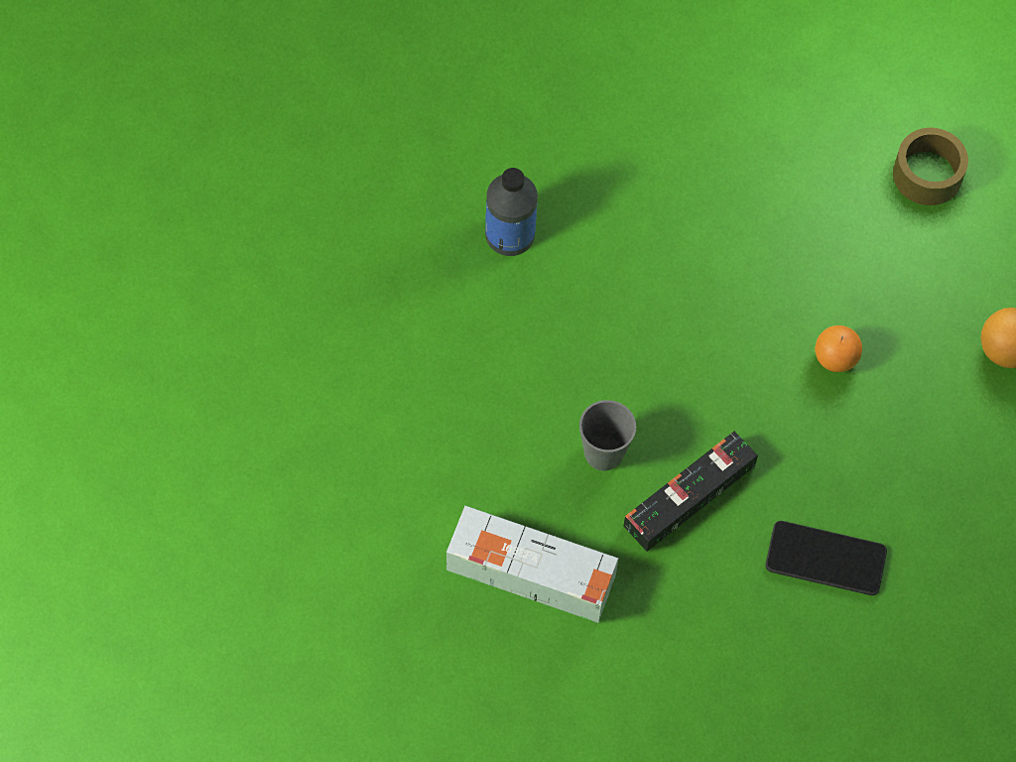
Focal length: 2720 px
Quick check: how far is the spot at pixel (393,732) from the box located at (531,564)?
[1] 0.28 m
[2] 0.07 m
[3] 0.12 m
[4] 0.18 m
[1] 0.28 m
camera to the spot at pixel (501,559) distance pls
[1] 2.49 m
[2] 3.49 m
[3] 1.78 m
[4] 4.89 m
[2] 3.49 m
How far are the spot at pixel (501,559) and the cup located at (606,434) from each other?
[1] 0.06 m
[2] 0.51 m
[3] 0.25 m
[4] 0.13 m
[3] 0.25 m
What's the distance to the spot at pixel (520,229) from the camera position?
[1] 6.60 m
[2] 3.69 m
[2] 3.69 m
Estimate depth: the cup located at (606,434).
[1] 1.74 m
[2] 7.57 m
[3] 3.63 m
[4] 15.79 m
[3] 3.63 m
Estimate the true distance between the spot at pixel (530,550) and the spot at pixel (647,511).
[1] 0.17 m
[2] 0.27 m
[1] 0.17 m
